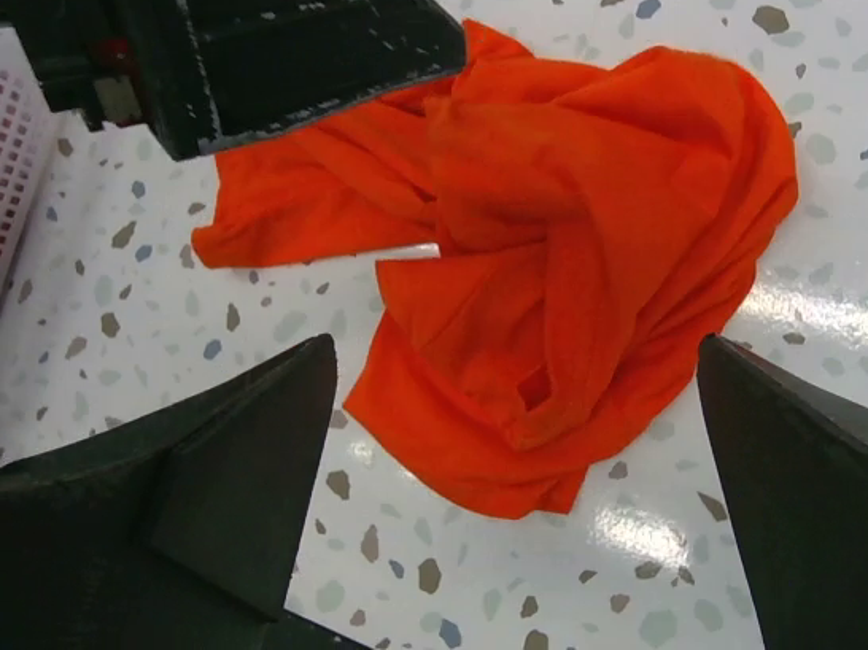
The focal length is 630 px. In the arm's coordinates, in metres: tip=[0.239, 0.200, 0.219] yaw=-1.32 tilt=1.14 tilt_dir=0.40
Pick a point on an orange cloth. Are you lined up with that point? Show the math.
Orange cloth: at (601, 208)
Going straight down, the gripper lands at: (630, 396)
Gap right in the picture ≈ -0.003 m
Gap up in the picture ≈ 0.086 m
Picture right, in the arm's axes = (cos(yaw), sin(yaw)) = (cos(-1.32), sin(-1.32)) = (0.248, -0.969)
Picture up, in the arm's axes = (-sin(yaw), cos(yaw)) = (0.969, 0.248)
Move = gap right · picture right + gap up · picture up = -0.003 · (0.248, -0.969) + 0.086 · (0.969, 0.248) = (0.083, 0.024) m
Goal = tip + move = (0.239, 0.200) + (0.083, 0.024) = (0.322, 0.224) m
Distance to move = √(0.083² + 0.024²) = 0.086 m
Lined up (within 0.02 m)? 0.086 ≥ 0.02, so no
